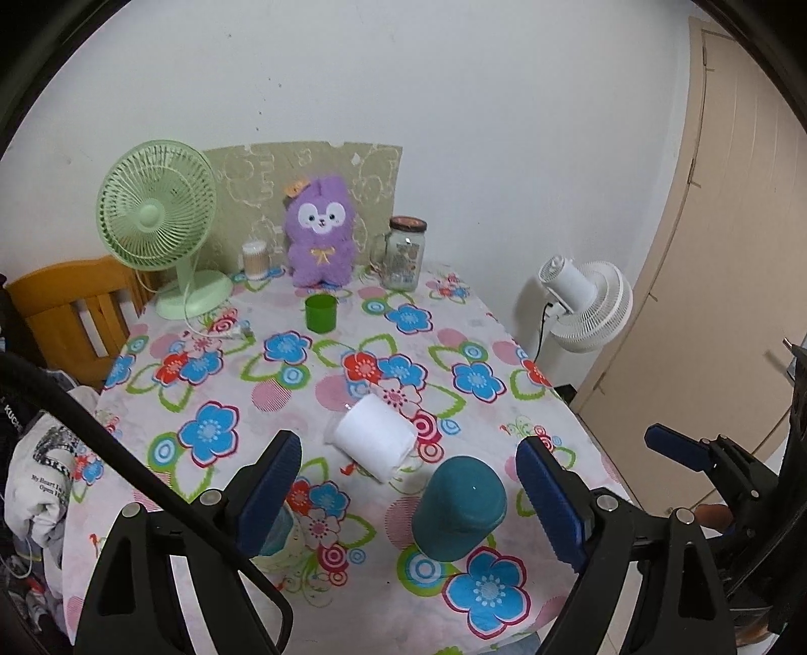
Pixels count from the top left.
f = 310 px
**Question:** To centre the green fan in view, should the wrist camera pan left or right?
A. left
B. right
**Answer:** A. left

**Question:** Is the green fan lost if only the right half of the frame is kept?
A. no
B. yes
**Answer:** B. yes

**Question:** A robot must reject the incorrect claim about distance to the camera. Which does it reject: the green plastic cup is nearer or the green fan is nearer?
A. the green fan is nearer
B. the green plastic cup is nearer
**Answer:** B. the green plastic cup is nearer

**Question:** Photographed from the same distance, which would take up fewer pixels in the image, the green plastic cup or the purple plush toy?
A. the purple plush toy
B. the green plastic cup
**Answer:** B. the green plastic cup

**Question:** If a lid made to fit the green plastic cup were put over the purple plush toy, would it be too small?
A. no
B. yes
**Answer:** B. yes

